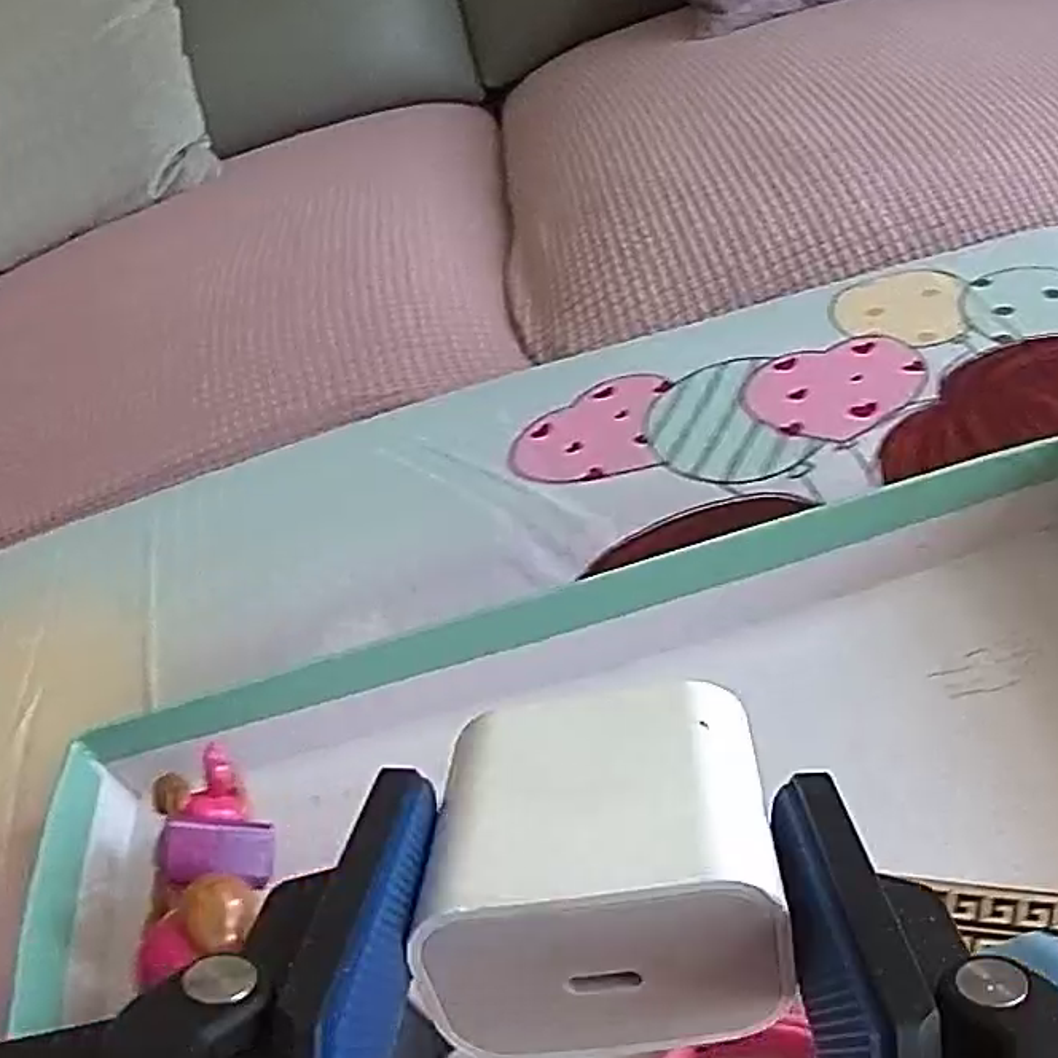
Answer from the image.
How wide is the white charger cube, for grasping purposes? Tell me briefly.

Best guess: 1.5 inches.

